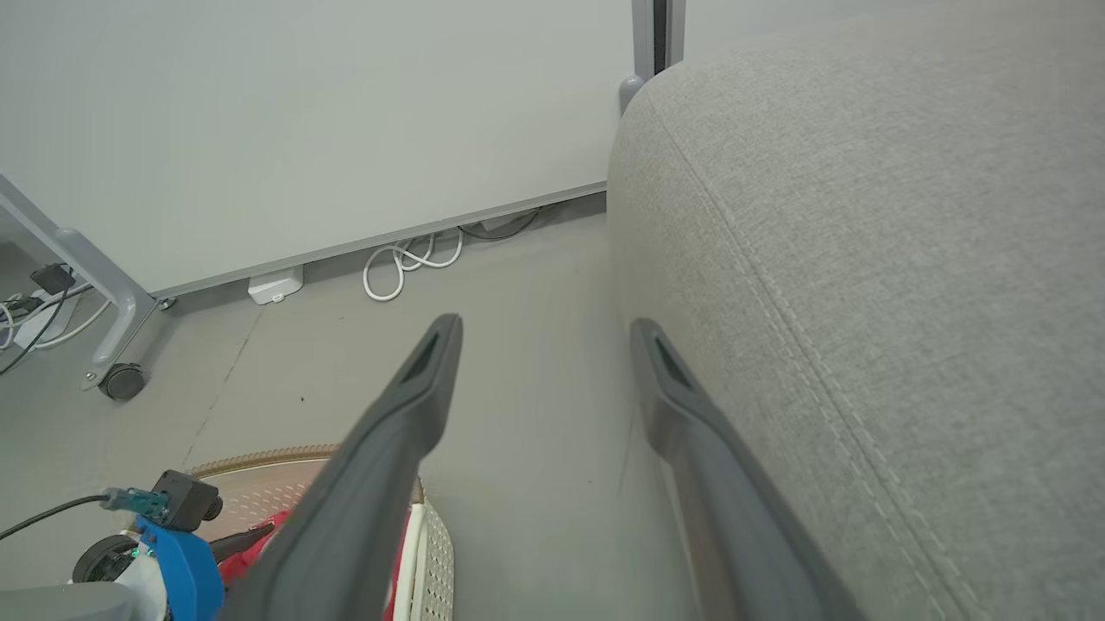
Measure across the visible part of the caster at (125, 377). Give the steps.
Actual size ≈ 6.5 cm
Edges: (112, 398), (135, 364)
Size in the image = √((135 - 112)² + (398 - 364)²) = 41 px
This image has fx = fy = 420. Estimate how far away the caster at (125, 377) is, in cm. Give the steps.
Distance = focal length · actual size / size in the image = 420 · 6.5 / 41 = 66.6 cm
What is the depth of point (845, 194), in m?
0.185
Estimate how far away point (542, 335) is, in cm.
62.2
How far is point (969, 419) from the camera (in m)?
0.119
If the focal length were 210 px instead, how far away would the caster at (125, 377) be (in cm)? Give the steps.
Distance = focal length · actual size / size in the image = 210 · 6.5 / 41 = 33.3 cm
